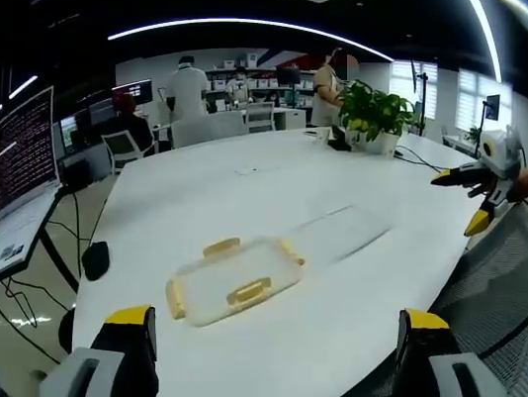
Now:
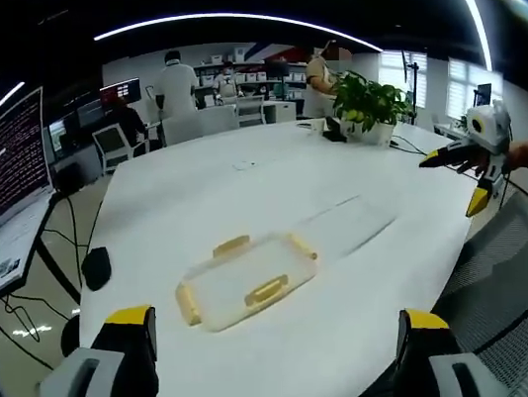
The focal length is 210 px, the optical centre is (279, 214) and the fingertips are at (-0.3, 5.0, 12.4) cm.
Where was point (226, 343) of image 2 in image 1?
[210, 338]
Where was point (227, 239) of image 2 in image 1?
[218, 240]
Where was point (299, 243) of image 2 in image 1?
[287, 248]
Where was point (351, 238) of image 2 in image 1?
[343, 245]
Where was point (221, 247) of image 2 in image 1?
[211, 247]
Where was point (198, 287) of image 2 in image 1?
[186, 284]
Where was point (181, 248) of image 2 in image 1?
[177, 247]
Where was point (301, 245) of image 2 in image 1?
[289, 250]
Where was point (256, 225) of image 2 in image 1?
[249, 227]
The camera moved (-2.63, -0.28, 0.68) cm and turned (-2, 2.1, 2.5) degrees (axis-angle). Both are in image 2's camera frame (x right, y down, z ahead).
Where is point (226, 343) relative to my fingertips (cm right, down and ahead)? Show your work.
Match in image 1: (210, 338)
Lens distortion: too large to triangulate
Depth by eye ≈ 19.9 cm
Right of the camera ≈ -5.9 cm
Down from the camera ≈ 14.5 cm
Offset = (right, down, depth) - fingertips = (-5.9, 14.5, 19.9) - (-0.3, 5.0, 12.4) = (-5.6, 9.5, 7.5) cm
Between the fingers? no
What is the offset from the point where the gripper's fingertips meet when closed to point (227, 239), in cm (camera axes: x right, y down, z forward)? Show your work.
Match in image 1: (218, 240)
Lens distortion: too large to triangulate
Depth by eye ≈ 34.8 cm
Right of the camera ≈ -8.8 cm
Down from the camera ≈ 4.2 cm
Offset = (right, down, depth) - fingertips = (-8.8, 4.2, 34.8) - (-0.3, 5.0, 12.4) = (-8.5, -0.8, 22.4) cm
Between the fingers? no
